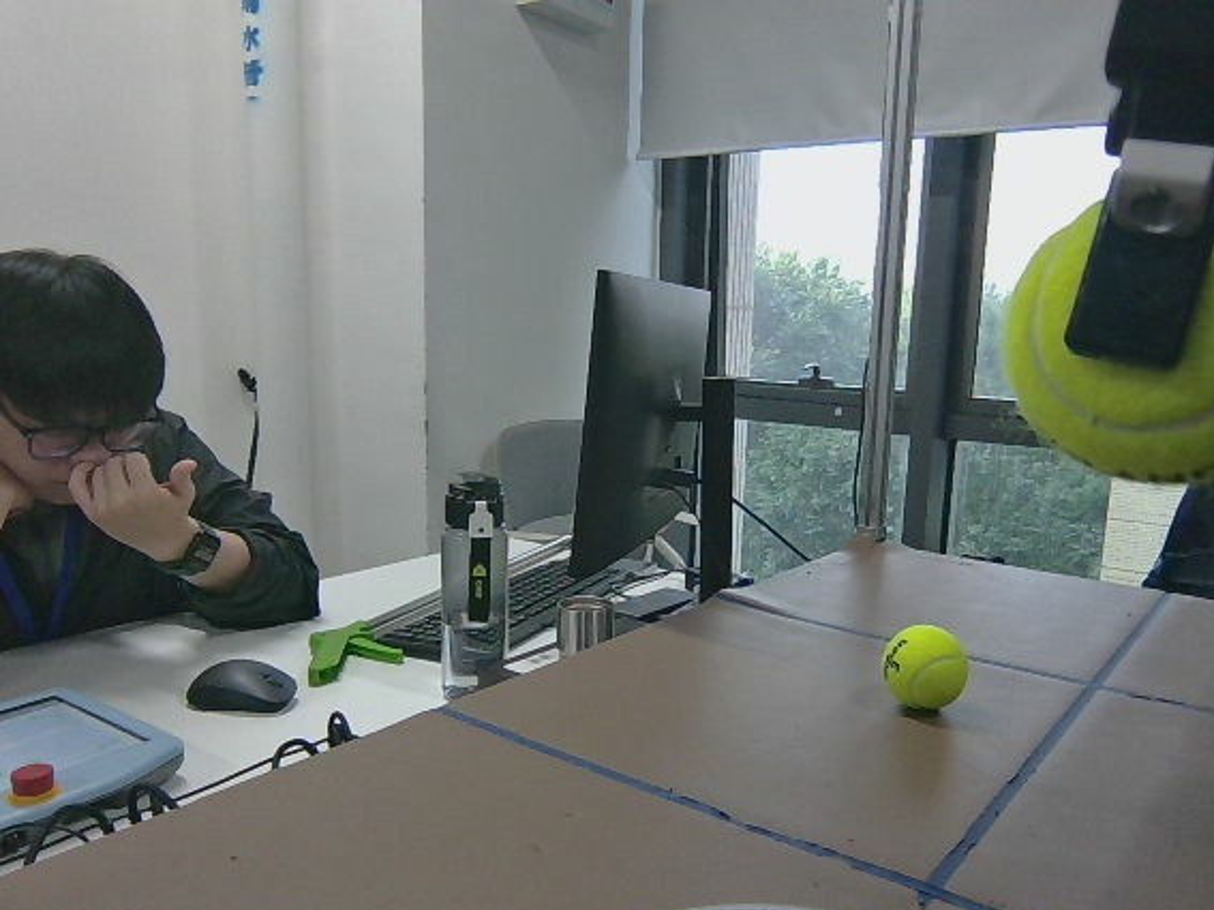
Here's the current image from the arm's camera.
The width of the ball at x=926, y=664 is 0.07m.
The camera is separated from the ball at x=926, y=664 by 0.78m.
